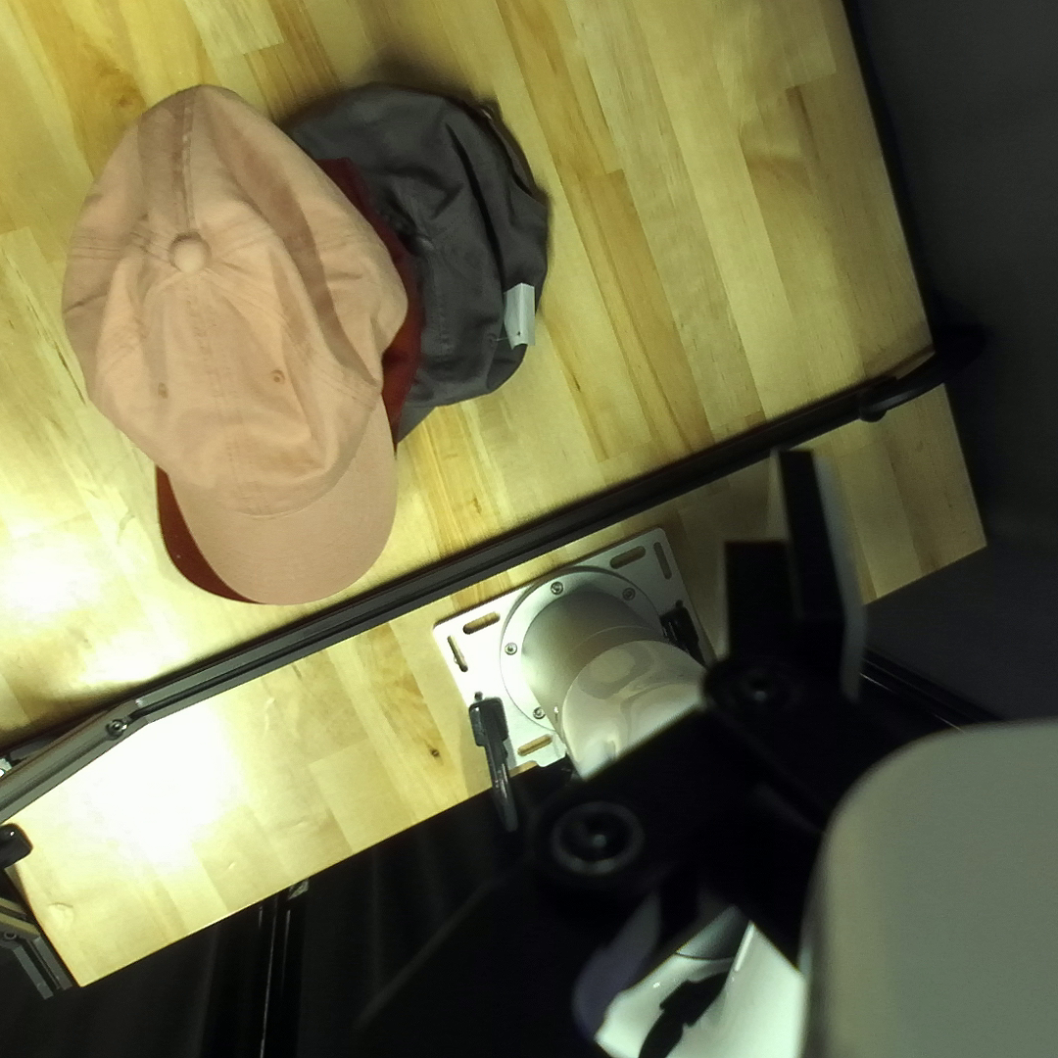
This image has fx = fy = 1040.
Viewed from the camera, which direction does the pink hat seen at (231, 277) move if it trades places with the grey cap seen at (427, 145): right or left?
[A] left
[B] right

B

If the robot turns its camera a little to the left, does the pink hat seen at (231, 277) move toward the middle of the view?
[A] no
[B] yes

B

